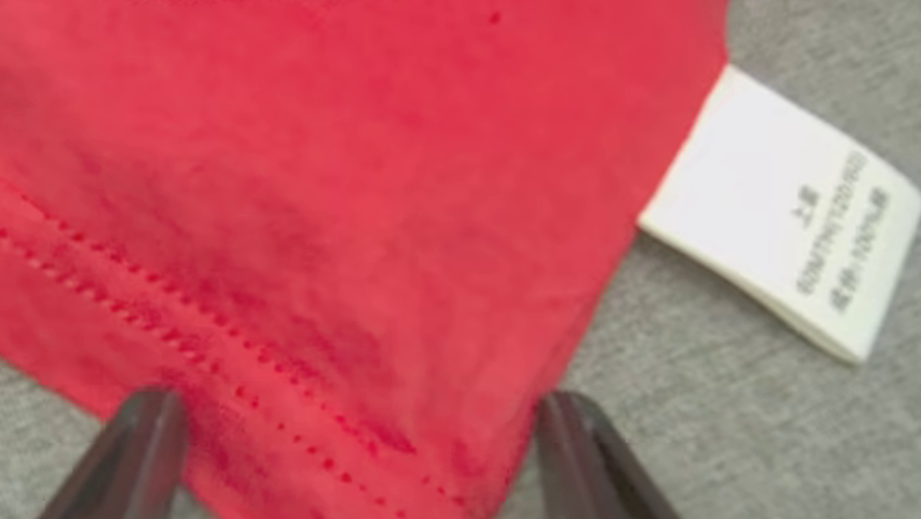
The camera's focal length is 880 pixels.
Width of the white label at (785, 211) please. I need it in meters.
0.031 meters
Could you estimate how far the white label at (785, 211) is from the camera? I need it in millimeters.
105 millimeters
